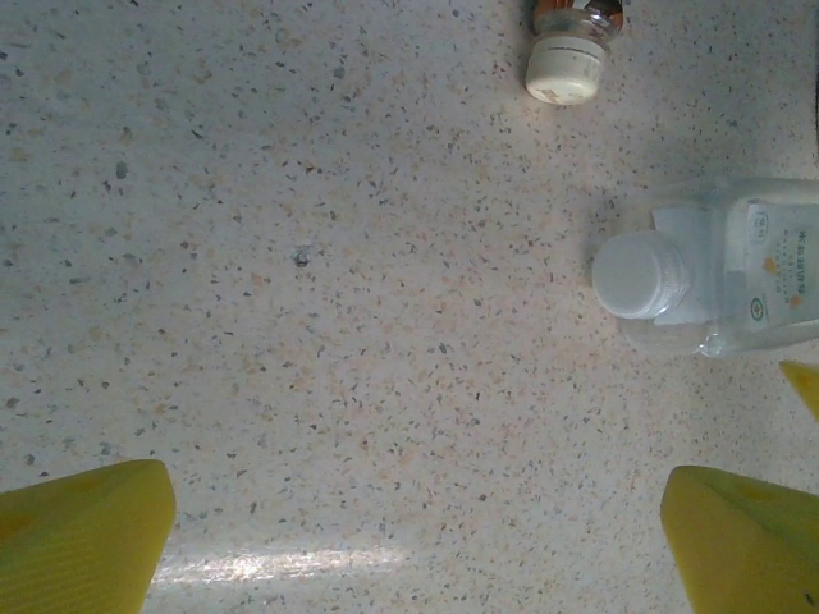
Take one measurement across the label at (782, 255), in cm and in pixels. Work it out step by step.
Physical size ≈ 5.9 cm
Opposite edges: (782, 205), (782, 325)
Size in pixels = 325 − 205 = 120 px
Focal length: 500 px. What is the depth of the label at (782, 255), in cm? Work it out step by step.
Depth = focal length × physical size ÷ size in pixels = 500 × 5.9 ÷ 120 = 24.6 cm
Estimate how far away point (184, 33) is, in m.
0.163
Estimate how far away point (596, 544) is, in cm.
26.6
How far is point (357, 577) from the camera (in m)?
0.202
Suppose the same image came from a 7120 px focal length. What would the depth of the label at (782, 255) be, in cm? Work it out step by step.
Depth = focal length × physical size ÷ size in pixels = 7120 × 5.9 ÷ 120 = 350.1 cm
